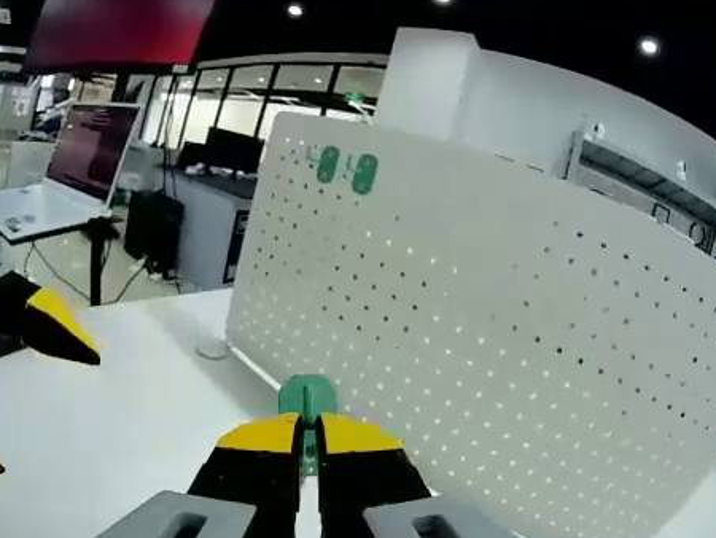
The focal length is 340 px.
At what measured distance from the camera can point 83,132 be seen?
0.56 meters

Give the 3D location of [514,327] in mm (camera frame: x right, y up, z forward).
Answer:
(151, -55, 294)

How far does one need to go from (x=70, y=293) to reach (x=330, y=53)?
3987mm

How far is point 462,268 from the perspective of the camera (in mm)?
317

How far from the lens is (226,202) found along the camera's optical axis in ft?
7.00

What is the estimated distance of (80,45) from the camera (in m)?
0.40

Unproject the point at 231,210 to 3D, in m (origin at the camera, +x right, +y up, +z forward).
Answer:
(-0.845, 0.392, 2.127)

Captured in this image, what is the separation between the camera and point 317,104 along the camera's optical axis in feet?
12.47

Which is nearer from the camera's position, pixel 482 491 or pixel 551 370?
pixel 551 370

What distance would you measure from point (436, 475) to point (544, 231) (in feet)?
0.95

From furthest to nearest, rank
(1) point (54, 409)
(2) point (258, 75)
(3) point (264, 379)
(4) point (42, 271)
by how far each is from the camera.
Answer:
1. (2) point (258, 75)
2. (4) point (42, 271)
3. (3) point (264, 379)
4. (1) point (54, 409)

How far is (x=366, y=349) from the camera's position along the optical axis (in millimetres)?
377

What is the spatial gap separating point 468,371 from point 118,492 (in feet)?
1.19

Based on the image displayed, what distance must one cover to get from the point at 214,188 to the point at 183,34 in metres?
1.93

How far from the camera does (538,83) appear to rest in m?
2.21

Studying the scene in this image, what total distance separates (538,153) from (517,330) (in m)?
2.58

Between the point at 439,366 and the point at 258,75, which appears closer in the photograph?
the point at 439,366

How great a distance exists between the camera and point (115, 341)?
39.7 cm

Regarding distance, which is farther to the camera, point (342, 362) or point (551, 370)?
point (342, 362)

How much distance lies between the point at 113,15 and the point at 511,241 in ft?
2.58

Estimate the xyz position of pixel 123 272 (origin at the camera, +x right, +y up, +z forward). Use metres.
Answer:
(-1.725, -0.042, 2.056)

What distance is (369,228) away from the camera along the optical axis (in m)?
0.36

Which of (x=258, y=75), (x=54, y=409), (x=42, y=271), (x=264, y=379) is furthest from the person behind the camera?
(x=258, y=75)
